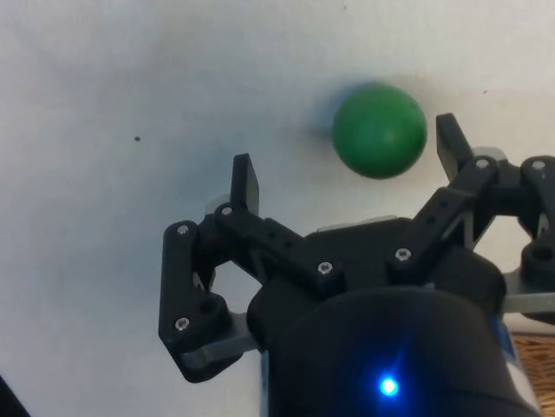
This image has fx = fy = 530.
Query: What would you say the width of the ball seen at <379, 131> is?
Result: 4.4 centimetres
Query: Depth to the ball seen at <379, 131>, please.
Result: 22.6 centimetres
